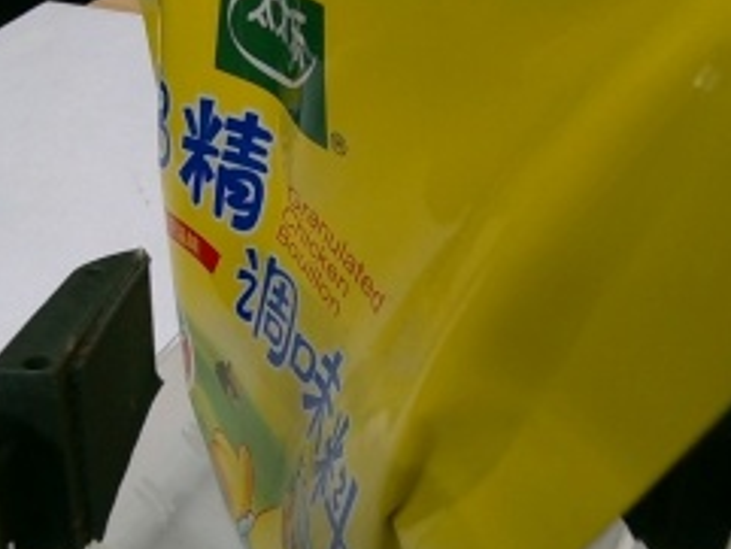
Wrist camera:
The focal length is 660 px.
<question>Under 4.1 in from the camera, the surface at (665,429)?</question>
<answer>yes</answer>
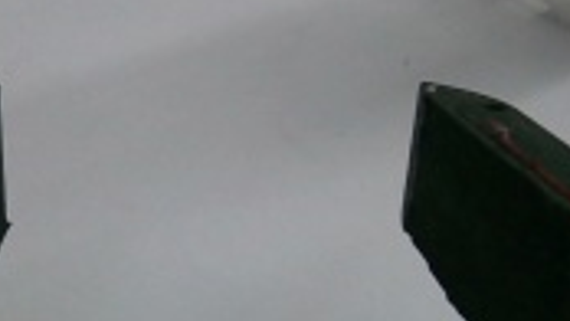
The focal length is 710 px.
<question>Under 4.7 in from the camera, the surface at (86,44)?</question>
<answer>no</answer>
